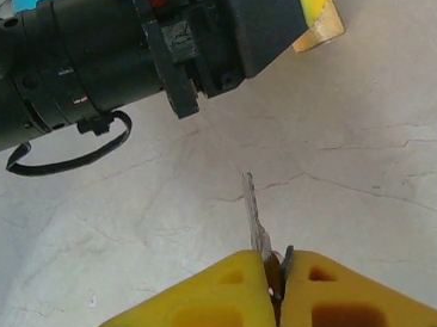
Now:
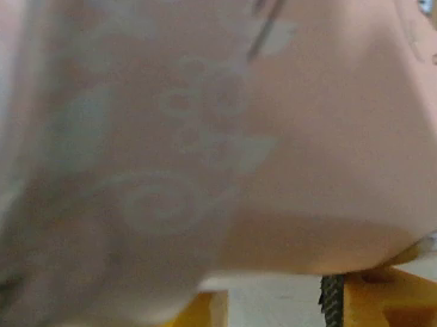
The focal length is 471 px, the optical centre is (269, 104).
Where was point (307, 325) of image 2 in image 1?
[261, 166]
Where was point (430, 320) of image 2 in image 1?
on the gripper
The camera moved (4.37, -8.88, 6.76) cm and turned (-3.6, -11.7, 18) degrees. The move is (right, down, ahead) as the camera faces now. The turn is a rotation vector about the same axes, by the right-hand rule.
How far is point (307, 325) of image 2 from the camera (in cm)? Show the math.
Same point in image 1: (261, 166)
Lens distortion: small
Corrected for the turn = (261, 166) rotated by (3.6, 11.7, -18) degrees = (372, 122)
Disparity in y = 122 - 325 = -203 px
Pixels from centre = 122 - 104 = 18 px
Depth = (focal length * move down - pixels from centre * move ahead) / disparity = (471 * (-8.88) - 18 * 6.76) / (-203) = (-4182.48 - 121.68) / (-203) = -4304.16 / (-203) = 21.2 cm
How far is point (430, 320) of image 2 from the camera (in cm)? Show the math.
Same point in image 1: it moves with the camera, so can't triangulate
Depth by eye ~ 7.1 cm
